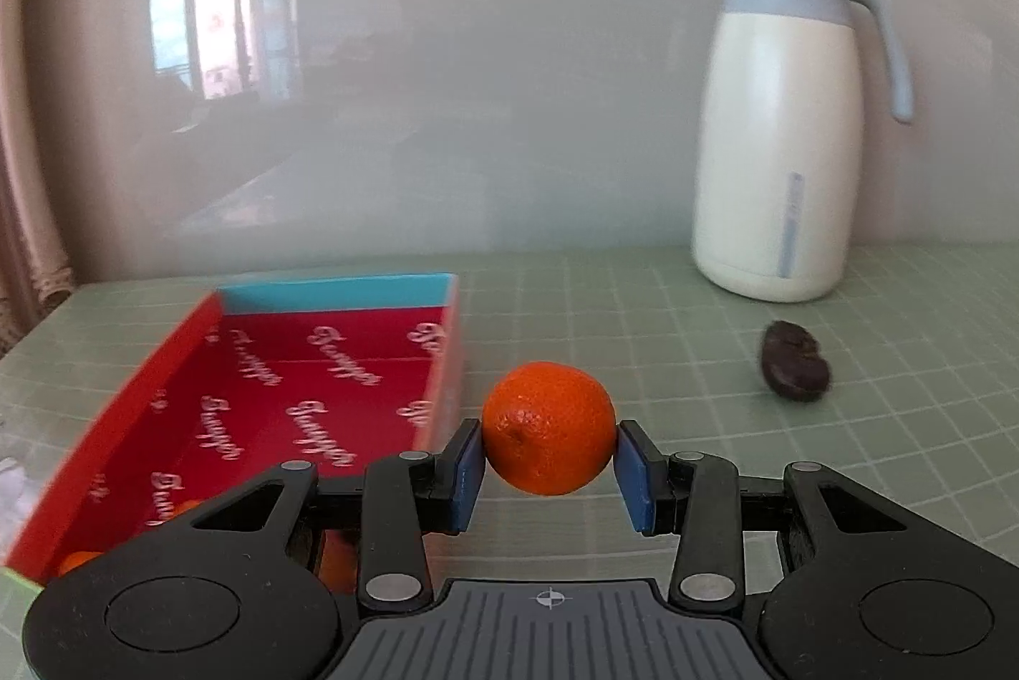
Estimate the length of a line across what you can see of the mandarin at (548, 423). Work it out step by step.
Actual size ~ 3.5 cm
Opposite edges: (539, 361), (559, 495)
Size in the image = sqrt((559 - 539)**2 + (495 - 361)**2) = 135 px
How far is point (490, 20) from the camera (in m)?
0.413
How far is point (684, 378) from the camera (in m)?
0.312
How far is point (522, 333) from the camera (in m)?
0.363
